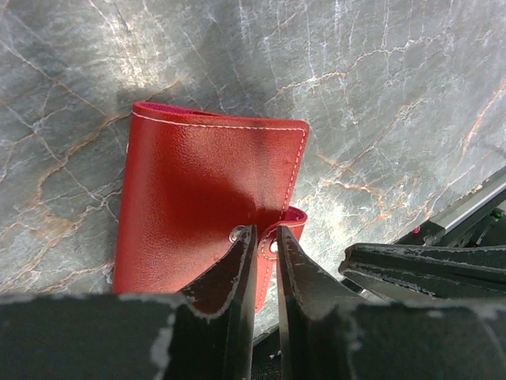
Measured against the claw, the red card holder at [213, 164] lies left.
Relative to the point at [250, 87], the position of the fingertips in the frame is lower.
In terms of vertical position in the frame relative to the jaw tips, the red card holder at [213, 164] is further up.
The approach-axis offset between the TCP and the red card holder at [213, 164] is 0.6 centimetres.
